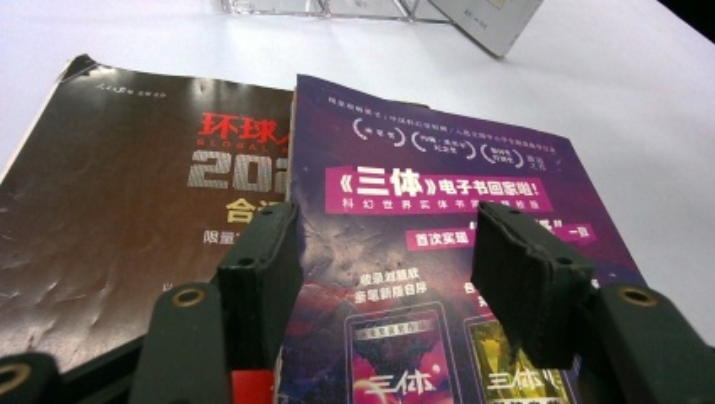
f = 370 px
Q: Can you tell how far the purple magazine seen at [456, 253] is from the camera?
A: The purple magazine seen at [456, 253] sits about 166 millimeters away.
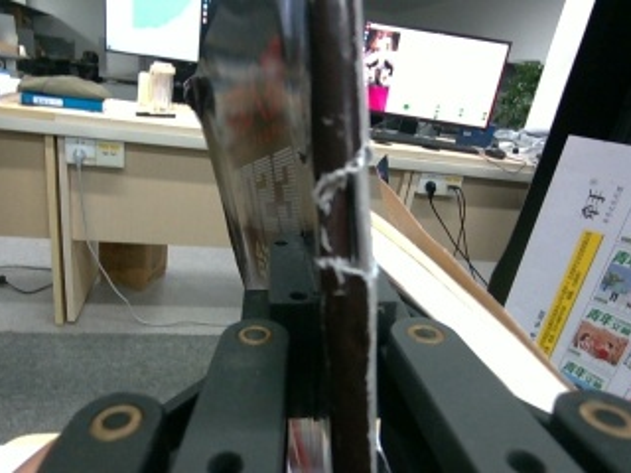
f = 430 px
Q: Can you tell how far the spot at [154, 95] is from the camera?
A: The spot at [154, 95] sits about 1539 millimeters away.
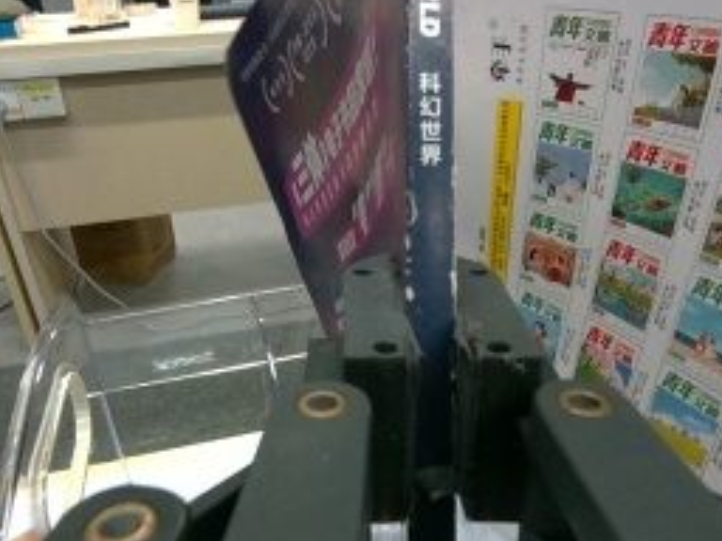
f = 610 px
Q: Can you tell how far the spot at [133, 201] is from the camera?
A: The spot at [133, 201] sits about 1435 millimeters away.
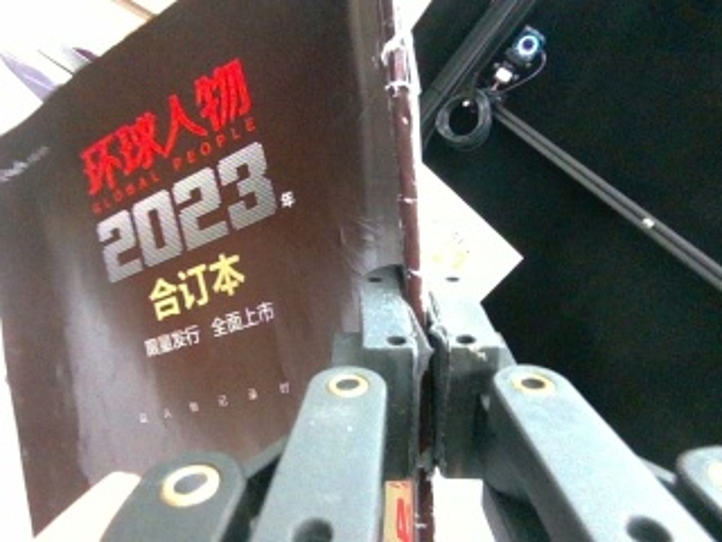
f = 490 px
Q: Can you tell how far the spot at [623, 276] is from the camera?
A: The spot at [623, 276] sits about 1246 millimeters away.
